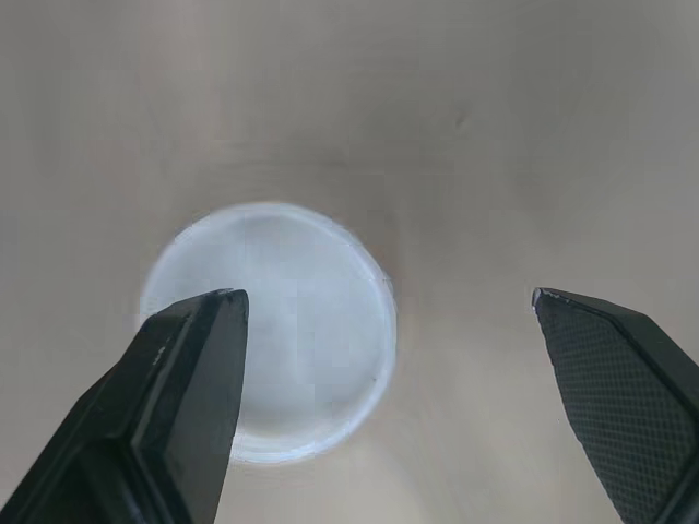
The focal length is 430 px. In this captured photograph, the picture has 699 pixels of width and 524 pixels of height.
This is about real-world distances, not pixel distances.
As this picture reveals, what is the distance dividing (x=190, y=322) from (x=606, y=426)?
0.074 meters

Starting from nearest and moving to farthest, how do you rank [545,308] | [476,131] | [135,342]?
[135,342] → [545,308] → [476,131]

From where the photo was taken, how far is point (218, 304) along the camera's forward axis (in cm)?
7.9

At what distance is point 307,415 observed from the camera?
110 millimetres

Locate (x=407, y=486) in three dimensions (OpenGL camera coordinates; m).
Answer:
(0.015, -0.061, -0.116)

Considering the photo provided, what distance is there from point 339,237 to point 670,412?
0.254 feet

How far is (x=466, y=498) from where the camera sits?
114mm

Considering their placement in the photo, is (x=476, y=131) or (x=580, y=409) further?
(x=476, y=131)

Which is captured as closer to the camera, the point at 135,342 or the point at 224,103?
the point at 135,342

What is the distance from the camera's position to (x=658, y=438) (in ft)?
0.203

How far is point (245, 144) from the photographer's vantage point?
124 mm

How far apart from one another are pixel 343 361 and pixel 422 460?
0.114 ft

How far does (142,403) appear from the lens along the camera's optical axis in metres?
0.057

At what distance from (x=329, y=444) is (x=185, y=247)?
0.063 metres

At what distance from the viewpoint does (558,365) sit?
9.3 cm

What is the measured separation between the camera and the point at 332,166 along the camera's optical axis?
12.2cm

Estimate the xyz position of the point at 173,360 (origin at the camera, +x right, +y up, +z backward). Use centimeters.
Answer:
(-2.7, -1.5, -6.3)

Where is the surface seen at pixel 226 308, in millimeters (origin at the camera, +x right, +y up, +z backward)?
(-24, -9, -82)

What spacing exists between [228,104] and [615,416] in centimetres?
12.2

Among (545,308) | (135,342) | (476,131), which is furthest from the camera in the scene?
(476,131)

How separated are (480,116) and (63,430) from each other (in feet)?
0.399

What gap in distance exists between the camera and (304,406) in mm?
110
